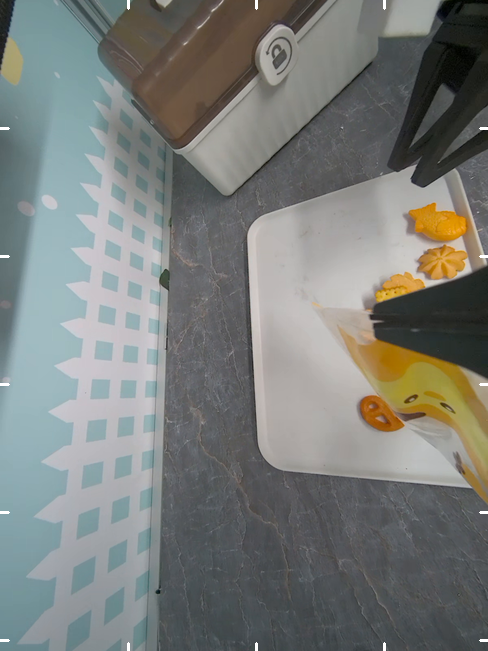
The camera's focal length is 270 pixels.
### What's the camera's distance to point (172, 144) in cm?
Roughly 39.1 centimetres

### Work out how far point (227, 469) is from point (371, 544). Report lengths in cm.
Roughly 18.2 centimetres

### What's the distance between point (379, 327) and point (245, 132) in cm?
Roughly 43.8 centimetres

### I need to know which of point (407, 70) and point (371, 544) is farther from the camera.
Point (407, 70)

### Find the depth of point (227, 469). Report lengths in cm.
Roughly 39.4 centimetres

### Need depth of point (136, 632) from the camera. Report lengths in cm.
Roughly 40.2 centimetres

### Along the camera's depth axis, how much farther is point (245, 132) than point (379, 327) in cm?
Roughly 32.2 centimetres

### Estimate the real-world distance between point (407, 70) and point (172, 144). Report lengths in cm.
Roughly 34.5 centimetres

